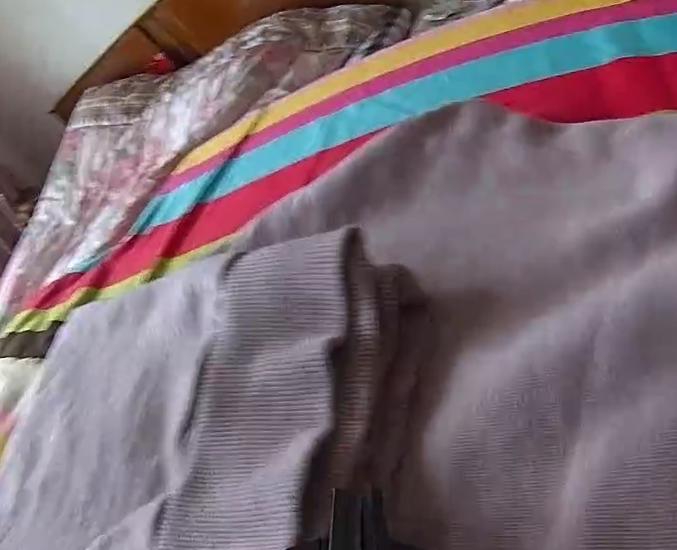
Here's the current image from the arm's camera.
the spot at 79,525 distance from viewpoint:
190 millimetres.
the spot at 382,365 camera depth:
168 millimetres.
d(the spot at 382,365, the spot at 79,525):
156 millimetres.
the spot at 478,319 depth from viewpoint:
175 millimetres.
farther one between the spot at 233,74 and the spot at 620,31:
The spot at 233,74.
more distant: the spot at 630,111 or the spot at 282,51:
The spot at 282,51.
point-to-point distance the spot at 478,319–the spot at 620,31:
260 millimetres.
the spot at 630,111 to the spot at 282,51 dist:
1228 millimetres.
